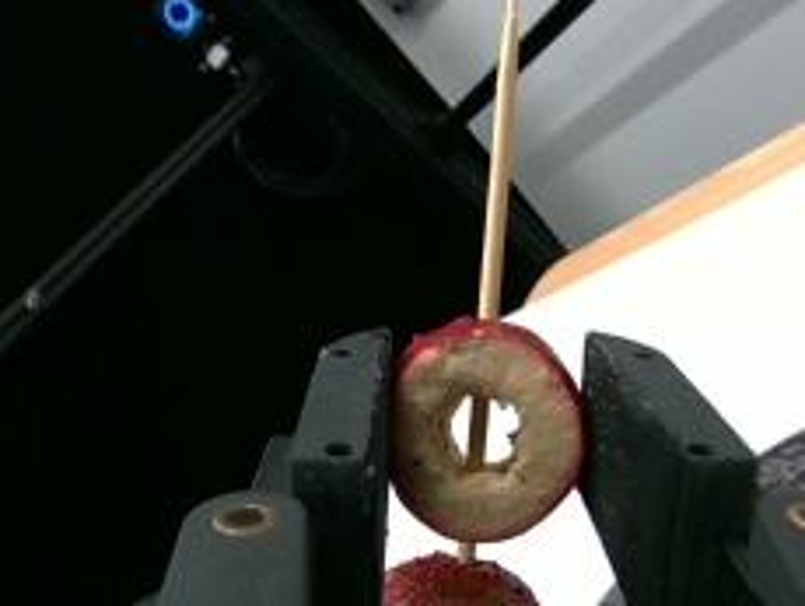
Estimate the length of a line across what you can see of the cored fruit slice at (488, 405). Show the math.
Real size ~ 3.0 cm
Endpoints: (488, 320), (488, 541)
Size in pixels = 541 - 320 = 221 px
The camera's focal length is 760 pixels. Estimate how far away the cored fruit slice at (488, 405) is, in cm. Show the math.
Distance = focal length * real size / size in pixels = 760 * 3.0 / 221 = 10.3 cm
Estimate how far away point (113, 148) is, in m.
1.295
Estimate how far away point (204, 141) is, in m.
1.359
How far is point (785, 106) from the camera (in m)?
1.387
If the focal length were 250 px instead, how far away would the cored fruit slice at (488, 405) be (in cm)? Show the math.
Distance = focal length * real size / size in pixels = 250 * 3.0 / 221 = 3.4 cm
